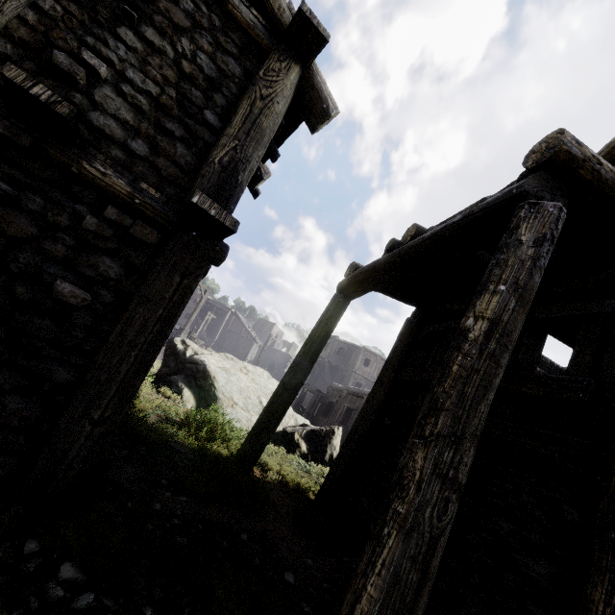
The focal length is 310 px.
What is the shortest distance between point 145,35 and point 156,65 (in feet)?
1.04

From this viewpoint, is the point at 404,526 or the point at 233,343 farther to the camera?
the point at 233,343

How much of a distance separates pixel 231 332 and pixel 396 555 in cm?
4836

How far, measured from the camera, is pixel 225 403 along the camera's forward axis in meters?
10.6

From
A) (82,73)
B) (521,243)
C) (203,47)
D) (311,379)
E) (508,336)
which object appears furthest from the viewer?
(311,379)

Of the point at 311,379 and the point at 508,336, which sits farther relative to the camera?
the point at 311,379

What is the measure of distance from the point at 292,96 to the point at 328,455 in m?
10.4

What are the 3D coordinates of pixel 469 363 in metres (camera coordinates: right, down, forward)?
(1.21, 0.42, 2.30)

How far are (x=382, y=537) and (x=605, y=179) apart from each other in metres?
3.89

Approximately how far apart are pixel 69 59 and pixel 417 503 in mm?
4760

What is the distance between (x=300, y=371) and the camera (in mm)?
6547

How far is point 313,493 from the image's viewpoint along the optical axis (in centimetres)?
711

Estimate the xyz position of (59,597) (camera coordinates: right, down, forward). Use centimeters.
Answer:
(-162, 189, 201)

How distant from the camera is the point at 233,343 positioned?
157ft

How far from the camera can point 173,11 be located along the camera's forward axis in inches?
139

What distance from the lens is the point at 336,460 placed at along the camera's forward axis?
6664 mm

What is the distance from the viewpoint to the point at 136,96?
10.8 feet

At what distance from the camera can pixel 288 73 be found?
411 centimetres

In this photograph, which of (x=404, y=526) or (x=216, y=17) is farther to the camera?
(x=216, y=17)

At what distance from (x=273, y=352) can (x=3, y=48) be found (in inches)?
2367

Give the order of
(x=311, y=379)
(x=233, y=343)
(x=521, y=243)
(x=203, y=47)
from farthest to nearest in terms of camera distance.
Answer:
(x=233, y=343) → (x=311, y=379) → (x=203, y=47) → (x=521, y=243)

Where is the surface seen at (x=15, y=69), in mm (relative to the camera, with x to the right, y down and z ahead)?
(-2280, -1860, 2404)

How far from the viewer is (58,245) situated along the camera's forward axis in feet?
9.31
